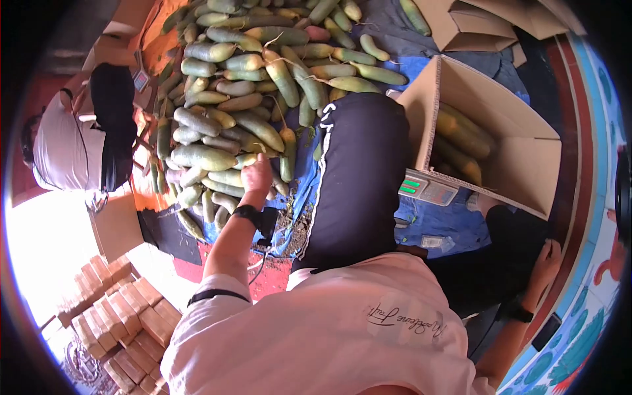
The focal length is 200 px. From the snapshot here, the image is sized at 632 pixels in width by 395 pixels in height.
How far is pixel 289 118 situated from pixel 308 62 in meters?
0.21

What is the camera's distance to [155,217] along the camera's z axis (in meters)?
0.87

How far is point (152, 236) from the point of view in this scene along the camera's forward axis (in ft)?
2.97

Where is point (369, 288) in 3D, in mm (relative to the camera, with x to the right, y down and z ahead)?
(60, 115, 233)

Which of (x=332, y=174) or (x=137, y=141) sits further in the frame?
(x=137, y=141)

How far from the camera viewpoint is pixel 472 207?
0.63 metres

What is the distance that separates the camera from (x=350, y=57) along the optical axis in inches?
22.23

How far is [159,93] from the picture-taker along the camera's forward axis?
0.63m

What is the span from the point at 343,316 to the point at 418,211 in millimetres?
597

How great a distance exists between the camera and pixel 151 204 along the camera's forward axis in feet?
2.77

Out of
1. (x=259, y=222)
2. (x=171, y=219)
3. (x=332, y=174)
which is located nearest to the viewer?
(x=332, y=174)

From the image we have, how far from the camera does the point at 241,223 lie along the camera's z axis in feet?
1.31

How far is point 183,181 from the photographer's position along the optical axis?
63.7cm

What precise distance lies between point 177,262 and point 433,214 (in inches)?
52.56

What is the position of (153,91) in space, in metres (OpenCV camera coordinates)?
(-0.895, -0.560, 0.684)

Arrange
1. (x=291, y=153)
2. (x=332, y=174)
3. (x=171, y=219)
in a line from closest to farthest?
(x=332, y=174), (x=291, y=153), (x=171, y=219)

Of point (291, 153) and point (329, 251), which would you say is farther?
point (291, 153)

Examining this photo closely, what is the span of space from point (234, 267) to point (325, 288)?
0.587ft

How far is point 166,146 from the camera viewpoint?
603mm

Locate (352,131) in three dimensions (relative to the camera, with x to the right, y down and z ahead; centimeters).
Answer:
(3.8, -7.9, 23.6)

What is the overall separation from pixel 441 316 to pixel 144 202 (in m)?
1.35

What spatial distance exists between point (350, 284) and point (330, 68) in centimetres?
59.6

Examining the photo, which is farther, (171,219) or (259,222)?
(171,219)
